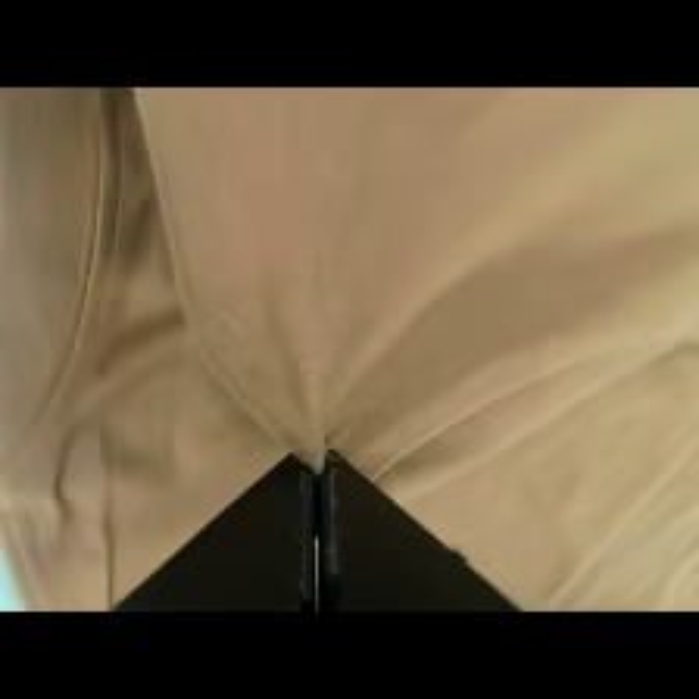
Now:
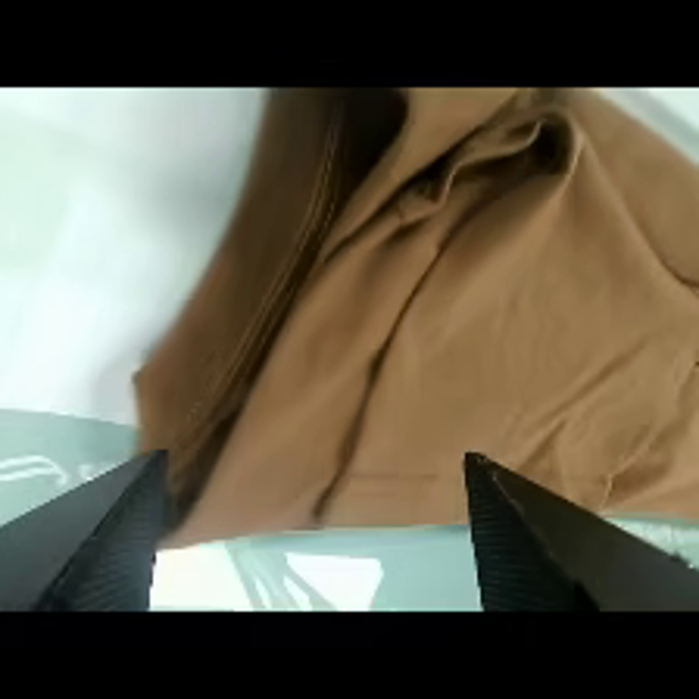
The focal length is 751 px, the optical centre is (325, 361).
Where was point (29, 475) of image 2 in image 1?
out of view
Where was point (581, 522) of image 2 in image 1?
on the gripper
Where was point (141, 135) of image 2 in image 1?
out of view
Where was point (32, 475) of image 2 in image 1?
out of view
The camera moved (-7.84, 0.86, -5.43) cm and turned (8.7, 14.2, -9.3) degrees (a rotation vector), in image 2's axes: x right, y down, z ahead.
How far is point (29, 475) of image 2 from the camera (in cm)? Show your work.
Match in image 1: out of view, so can't triangulate
Estimated depth: about 22.6 cm
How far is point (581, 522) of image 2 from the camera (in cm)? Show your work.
Match in image 1: it moves with the camera, so can't triangulate
Estimated depth: about 8.9 cm
